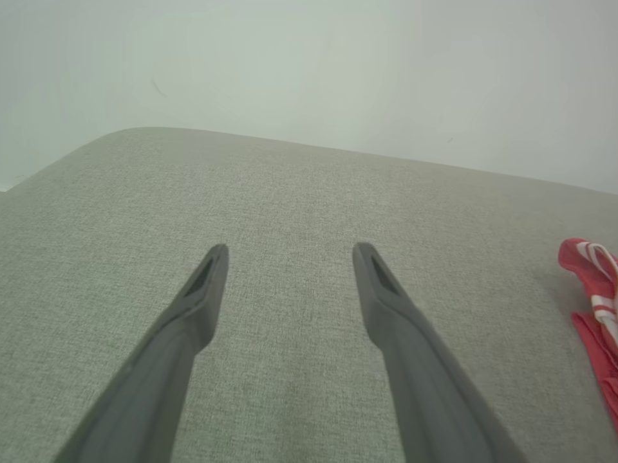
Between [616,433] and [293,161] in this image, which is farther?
[293,161]

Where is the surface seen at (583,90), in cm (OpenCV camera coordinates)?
(48.9, -25.2, 57.2)

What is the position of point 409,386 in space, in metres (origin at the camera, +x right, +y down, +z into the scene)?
(0.022, 0.034, 0.067)

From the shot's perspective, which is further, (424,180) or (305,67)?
(305,67)

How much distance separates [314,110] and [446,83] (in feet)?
0.78

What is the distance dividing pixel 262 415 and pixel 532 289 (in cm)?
22.3

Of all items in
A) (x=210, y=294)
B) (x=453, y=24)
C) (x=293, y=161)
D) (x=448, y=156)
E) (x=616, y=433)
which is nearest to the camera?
(x=210, y=294)

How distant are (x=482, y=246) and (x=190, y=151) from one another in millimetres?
331

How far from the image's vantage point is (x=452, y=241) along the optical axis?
0.916 feet

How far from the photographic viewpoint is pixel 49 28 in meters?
0.51

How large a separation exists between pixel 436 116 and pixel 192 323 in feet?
2.09

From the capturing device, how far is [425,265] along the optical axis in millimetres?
250

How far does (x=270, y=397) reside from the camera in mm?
162

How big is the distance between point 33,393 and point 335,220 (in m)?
0.23

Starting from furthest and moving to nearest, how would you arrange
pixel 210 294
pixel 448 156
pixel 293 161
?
pixel 448 156, pixel 293 161, pixel 210 294

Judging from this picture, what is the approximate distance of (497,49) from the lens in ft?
1.78

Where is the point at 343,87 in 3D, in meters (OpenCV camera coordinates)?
(0.062, -0.261, 0.577)

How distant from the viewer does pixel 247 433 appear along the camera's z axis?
0.488 feet

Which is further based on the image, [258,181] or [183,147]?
[183,147]

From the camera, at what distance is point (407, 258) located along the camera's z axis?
0.829 ft

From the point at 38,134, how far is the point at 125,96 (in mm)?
233

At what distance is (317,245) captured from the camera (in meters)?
0.25

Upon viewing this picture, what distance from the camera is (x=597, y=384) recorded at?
0.19 meters
